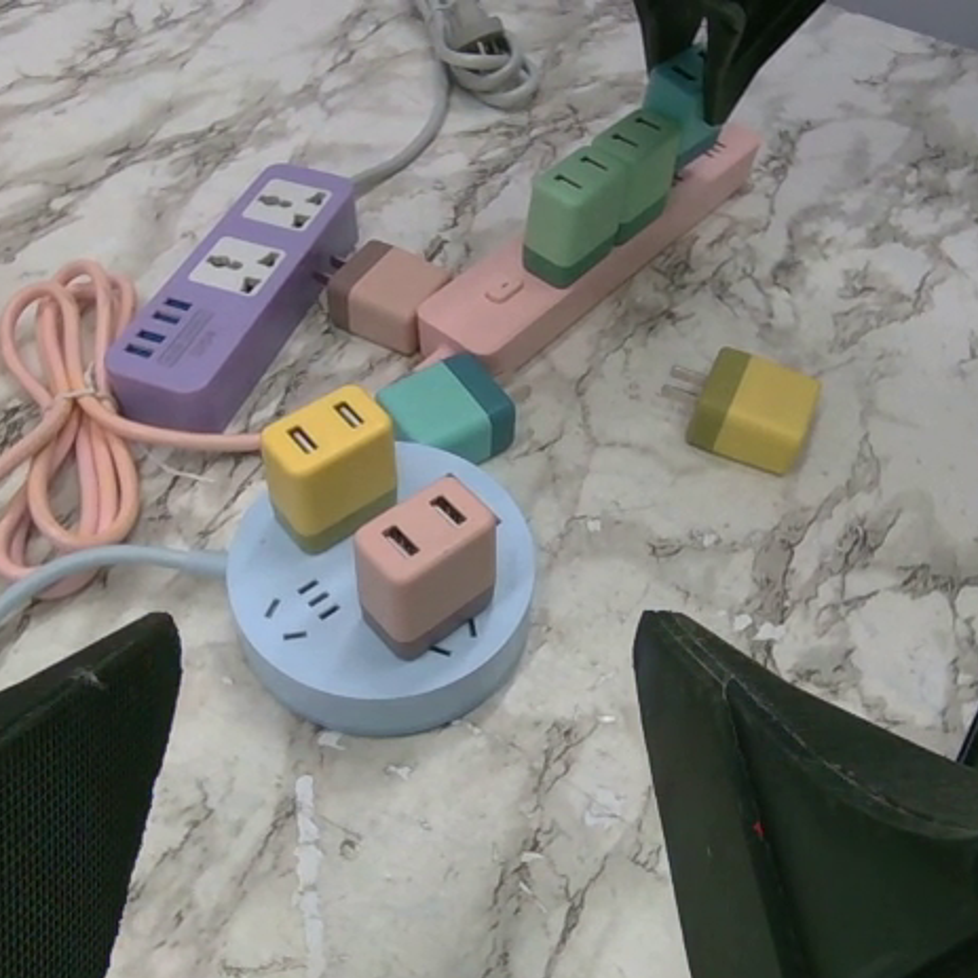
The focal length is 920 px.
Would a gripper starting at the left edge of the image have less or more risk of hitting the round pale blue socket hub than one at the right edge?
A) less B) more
B)
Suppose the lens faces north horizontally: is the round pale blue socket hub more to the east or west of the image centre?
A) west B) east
A)
